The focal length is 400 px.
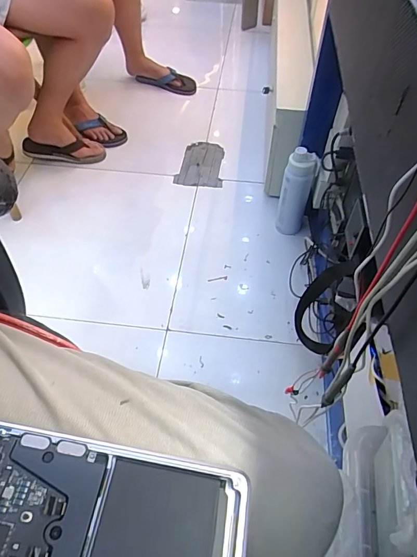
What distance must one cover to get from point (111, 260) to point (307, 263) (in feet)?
2.106

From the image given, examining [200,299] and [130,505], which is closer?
[130,505]

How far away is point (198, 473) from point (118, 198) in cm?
119.9

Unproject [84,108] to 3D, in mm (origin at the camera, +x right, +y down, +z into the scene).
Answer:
(-476, -652, 1525)

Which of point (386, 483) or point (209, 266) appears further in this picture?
point (209, 266)

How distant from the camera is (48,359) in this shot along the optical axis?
0.307 meters

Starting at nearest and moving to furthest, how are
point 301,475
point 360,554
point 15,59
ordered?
point 301,475 → point 360,554 → point 15,59

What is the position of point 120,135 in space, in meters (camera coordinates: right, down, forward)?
(-0.339, -0.552, 1.531)

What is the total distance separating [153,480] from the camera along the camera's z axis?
248 mm

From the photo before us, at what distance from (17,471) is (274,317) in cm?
86.6

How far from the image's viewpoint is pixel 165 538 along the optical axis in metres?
0.233

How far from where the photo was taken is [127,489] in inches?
9.61

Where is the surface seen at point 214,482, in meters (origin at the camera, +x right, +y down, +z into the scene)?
(0.004, 0.129, 0.252)

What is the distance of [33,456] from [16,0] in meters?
1.329

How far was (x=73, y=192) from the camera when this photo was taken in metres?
1.341

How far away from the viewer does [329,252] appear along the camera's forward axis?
40.77 inches

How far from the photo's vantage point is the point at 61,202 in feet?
4.369

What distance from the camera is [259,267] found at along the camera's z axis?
3.869ft

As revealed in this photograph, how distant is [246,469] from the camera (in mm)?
264

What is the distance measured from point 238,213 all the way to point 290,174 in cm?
30.7

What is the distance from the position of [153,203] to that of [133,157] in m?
0.277

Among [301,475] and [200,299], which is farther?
[200,299]

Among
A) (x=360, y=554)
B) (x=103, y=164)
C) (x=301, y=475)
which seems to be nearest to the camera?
(x=301, y=475)
